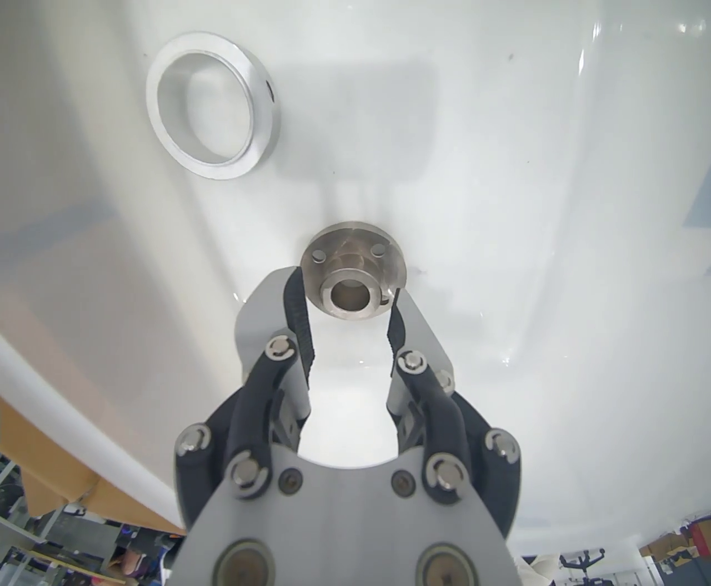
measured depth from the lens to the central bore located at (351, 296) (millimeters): 124
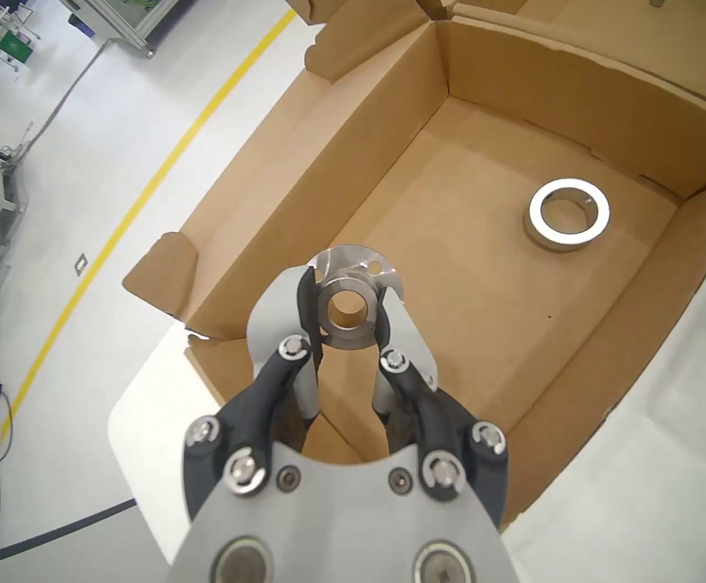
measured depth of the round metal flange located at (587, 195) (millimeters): 172
